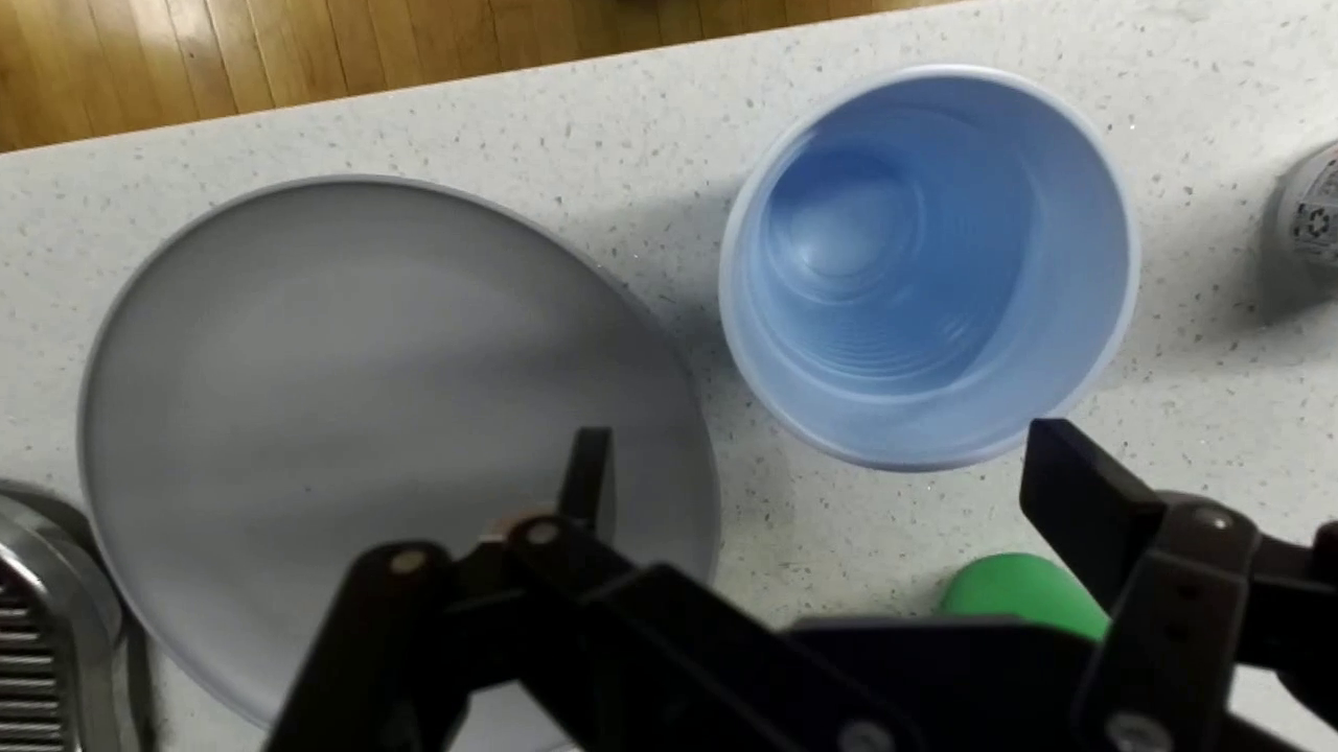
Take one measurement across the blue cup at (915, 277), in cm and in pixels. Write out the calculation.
Physical size ≈ 9.0 cm
Opposite edges: (741, 370), (1114, 171)
Size in the image = √((1114 − 741)² + (370 − 171)²) = 423 px
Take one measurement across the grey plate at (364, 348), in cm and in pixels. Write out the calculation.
Physical size ≈ 24.8 cm
Opposite edges: (92, 513), (656, 327)
Size in the image = √((656 − 92)² + (513 − 327)²) = 594 px
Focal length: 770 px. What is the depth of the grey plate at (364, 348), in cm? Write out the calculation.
Depth = focal length × physical size ÷ size in the image = 770 × 24.8 ÷ 594 = 32.1 cm
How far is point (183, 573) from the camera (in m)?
0.334
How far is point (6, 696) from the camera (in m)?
0.308
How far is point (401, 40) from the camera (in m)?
1.131
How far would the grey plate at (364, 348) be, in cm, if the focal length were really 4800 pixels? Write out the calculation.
Depth = focal length × physical size ÷ size in the image = 4800 × 24.8 ÷ 594 = 200.4 cm
